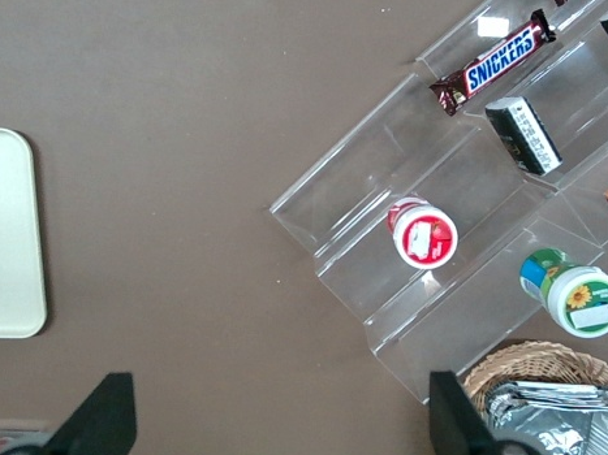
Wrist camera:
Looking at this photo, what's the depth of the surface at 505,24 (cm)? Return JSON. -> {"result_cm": 55.8}
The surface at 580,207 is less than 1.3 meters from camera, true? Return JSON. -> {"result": true}
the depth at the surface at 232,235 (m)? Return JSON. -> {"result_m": 0.629}
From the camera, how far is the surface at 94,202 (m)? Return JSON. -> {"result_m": 0.628}
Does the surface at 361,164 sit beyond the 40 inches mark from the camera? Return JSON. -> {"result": false}
